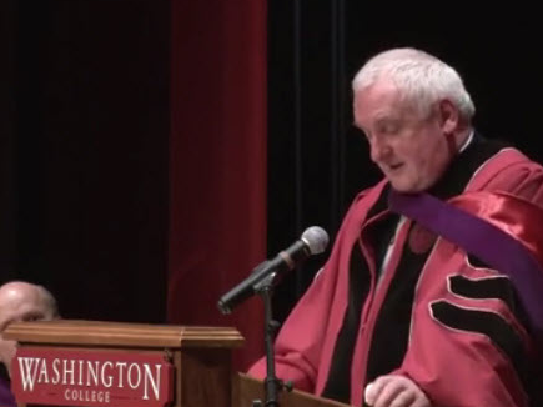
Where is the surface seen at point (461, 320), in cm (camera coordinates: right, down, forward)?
(39, 24, 651)

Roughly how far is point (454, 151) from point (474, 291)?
66cm

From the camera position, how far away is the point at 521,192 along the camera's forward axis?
272 inches

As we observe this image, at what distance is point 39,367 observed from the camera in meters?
5.65

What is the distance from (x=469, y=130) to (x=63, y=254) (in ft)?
22.1

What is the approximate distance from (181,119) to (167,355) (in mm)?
6972

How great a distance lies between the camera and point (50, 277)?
13750 millimetres

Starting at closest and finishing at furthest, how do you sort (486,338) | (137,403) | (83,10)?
(137,403)
(486,338)
(83,10)

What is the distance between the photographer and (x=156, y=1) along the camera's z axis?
13.3 m

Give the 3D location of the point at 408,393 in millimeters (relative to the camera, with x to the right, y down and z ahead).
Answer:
(273, 379, 6236)

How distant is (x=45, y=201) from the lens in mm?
13805

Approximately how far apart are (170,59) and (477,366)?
23.0 feet

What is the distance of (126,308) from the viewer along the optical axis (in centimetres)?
1367

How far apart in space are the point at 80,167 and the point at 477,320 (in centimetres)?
741

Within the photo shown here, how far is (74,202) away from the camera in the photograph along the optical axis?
13.8 m

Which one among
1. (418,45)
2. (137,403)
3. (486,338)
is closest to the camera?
(137,403)

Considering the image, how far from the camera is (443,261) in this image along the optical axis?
685cm

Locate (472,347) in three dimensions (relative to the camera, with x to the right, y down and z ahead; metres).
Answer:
(0.41, 0.29, 6.41)

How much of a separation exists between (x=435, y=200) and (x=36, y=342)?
1516mm

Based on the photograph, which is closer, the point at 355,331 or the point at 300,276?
the point at 355,331

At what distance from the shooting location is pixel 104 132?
13.7m

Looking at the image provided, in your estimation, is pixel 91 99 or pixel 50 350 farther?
pixel 91 99
